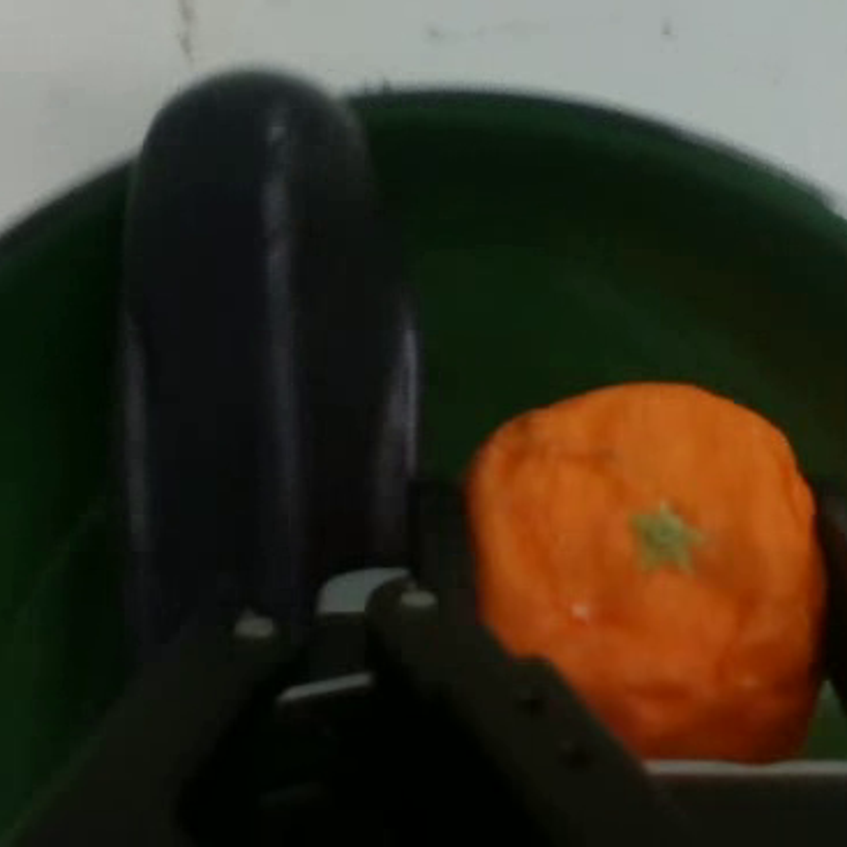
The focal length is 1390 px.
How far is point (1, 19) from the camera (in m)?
0.298
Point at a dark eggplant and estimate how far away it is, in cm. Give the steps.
Pixel: (266, 455)
Edge pixels: (121, 363), (416, 363)
Span in pixels = 416 − 121 = 295 px
Actual span ≈ 4.2 cm
Distance from the camera = focal length × actual span ÷ span in pixels = 1390 × 4.2 ÷ 295 = 19.8 cm
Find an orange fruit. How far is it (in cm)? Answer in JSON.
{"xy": [645, 511], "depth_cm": 16.1}
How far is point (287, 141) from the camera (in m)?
0.204
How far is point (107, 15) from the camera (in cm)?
29.8
